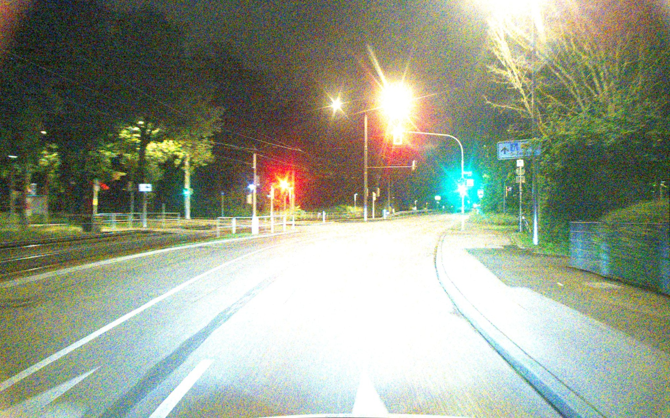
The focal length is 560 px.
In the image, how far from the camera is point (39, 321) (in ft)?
24.4

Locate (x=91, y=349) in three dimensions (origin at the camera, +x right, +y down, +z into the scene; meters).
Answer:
(-2.66, 1.47, 6.02)

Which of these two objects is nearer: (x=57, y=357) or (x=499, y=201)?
(x=57, y=357)

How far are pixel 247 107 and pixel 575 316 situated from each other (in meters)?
64.5

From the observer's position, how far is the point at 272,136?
242ft

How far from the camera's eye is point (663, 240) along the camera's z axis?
9215 millimetres

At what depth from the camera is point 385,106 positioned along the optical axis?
57189 millimetres

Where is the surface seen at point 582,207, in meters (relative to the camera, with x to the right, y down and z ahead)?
(7.97, 0.04, 18.51)

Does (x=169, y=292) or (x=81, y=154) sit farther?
(x=81, y=154)

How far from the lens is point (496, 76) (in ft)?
72.3

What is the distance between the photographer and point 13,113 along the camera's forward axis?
24365mm

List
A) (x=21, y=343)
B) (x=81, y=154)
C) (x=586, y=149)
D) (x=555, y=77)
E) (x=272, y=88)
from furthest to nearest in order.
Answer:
1. (x=272, y=88)
2. (x=81, y=154)
3. (x=555, y=77)
4. (x=586, y=149)
5. (x=21, y=343)

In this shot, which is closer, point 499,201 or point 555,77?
point 555,77

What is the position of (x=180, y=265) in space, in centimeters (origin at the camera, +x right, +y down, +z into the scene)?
(-412, 148, 1451)

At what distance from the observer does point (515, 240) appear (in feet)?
73.5

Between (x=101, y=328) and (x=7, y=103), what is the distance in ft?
89.6

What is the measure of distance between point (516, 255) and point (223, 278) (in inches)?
354

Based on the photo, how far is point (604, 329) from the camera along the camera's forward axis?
6.58m

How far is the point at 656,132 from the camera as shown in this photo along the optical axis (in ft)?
56.1

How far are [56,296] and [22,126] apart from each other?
739 inches

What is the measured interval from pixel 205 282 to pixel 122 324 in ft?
12.7

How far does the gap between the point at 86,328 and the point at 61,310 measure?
58.8 inches

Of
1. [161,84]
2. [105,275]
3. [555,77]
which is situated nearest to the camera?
[105,275]
